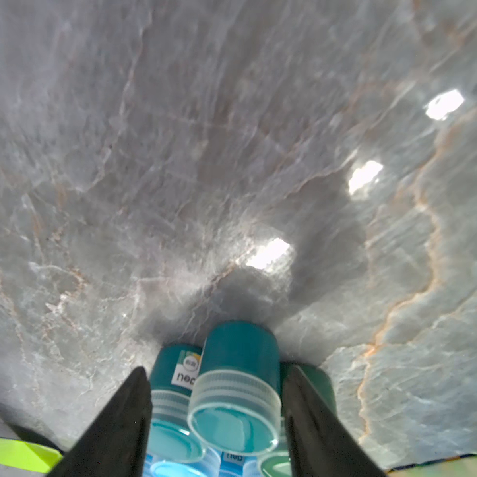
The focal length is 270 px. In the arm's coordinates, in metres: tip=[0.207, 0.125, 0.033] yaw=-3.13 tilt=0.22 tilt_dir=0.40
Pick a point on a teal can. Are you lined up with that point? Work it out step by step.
Teal can: pixel (237, 355)
Spot straight below the gripper: (214, 385)
Offset right in the picture ≈ 0.007 m
Offset up in the picture ≈ 0.005 m
Picture right, in the arm's axes = (cos(yaw), sin(yaw)) = (cos(-3.13), sin(-3.13)) = (-1.000, -0.012)
Picture up, in the arm's axes = (-sin(yaw), cos(yaw)) = (0.012, -1.000)
Move = offset right · picture right + offset up · picture up = 0.007 · (-1.000, -0.012) + 0.005 · (0.012, -1.000) = (-0.007, -0.005) m
Goal = tip + move = (0.207, 0.125) + (-0.007, -0.005) = (0.200, 0.120) m
Length of the move = √((-0.007)² + (-0.005)²) = 0.009 m
Lined up (within 0.02 m)? 0.009 < 0.02, so yes
